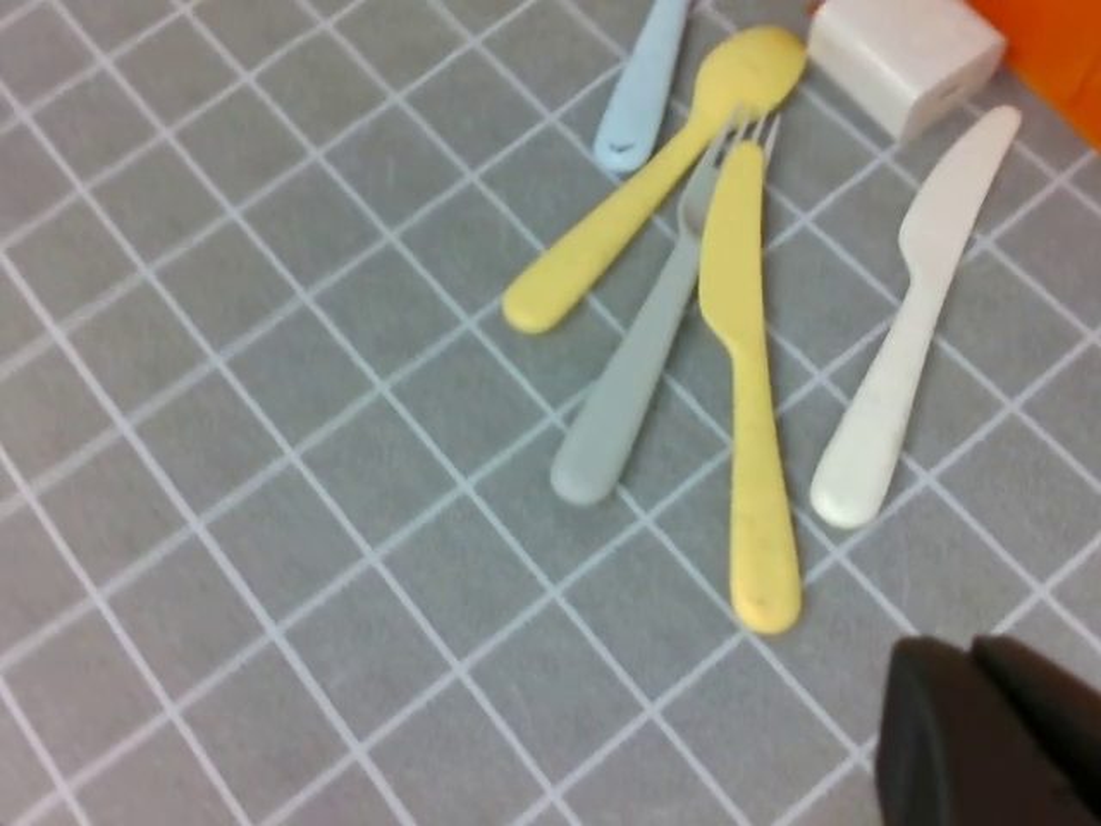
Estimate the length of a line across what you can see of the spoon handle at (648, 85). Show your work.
Actual size ≈ 1.9 cm
Opposite edges: (621, 76), (669, 92)
Size in pixels = √((669 − 621)² + (92 − 76)²) = 51 px
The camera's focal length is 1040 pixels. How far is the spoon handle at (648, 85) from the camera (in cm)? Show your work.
Distance = focal length × actual size ÷ size in pixels = 1040 × 1.9 ÷ 51 = 38.7 cm
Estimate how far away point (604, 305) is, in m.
0.37
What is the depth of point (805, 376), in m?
0.36
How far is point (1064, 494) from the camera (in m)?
0.34
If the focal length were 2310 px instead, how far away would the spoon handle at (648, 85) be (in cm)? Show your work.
Distance = focal length × actual size ÷ size in pixels = 2310 × 1.9 ÷ 51 = 86.1 cm
